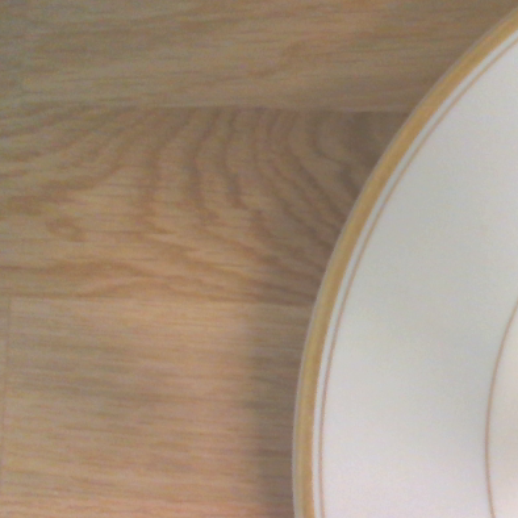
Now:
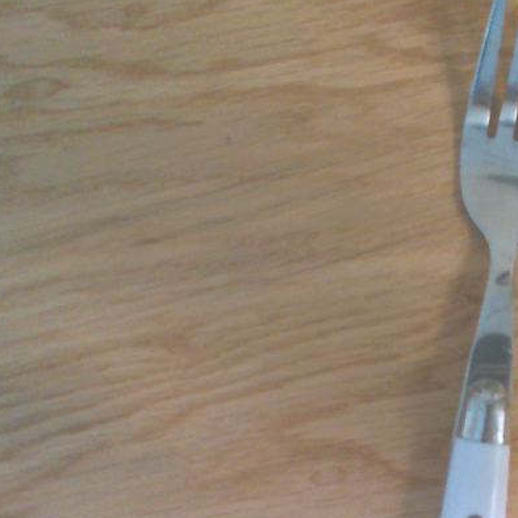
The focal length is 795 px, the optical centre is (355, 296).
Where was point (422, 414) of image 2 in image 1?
out of view
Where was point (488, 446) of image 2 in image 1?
out of view
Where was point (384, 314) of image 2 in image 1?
out of view
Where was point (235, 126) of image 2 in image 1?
out of view
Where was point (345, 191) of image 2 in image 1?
out of view
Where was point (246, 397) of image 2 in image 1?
out of view
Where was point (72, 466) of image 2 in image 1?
out of view
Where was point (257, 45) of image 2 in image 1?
out of view
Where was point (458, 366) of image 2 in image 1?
out of view
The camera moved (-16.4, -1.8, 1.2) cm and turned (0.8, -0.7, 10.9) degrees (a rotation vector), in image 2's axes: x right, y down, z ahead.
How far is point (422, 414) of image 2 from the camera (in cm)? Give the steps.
Same point in image 1: out of view, so can't triangulate
Estimated depth ≈ 20.2 cm
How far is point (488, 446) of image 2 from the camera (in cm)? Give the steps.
Same point in image 1: out of view, so can't triangulate
Estimated depth ≈ 18.6 cm
